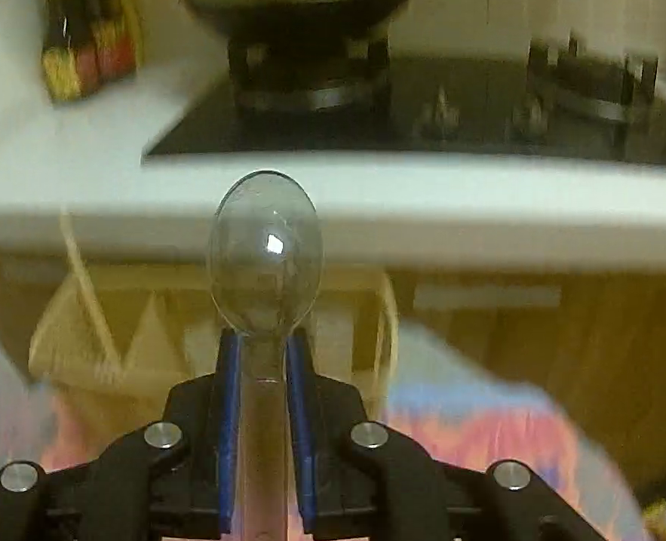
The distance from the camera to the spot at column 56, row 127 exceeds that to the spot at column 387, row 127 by 0.117 m.
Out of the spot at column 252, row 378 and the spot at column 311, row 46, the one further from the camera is the spot at column 311, row 46.
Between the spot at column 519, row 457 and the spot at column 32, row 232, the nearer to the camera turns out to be the spot at column 519, row 457.
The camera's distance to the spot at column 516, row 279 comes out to 0.397 m.
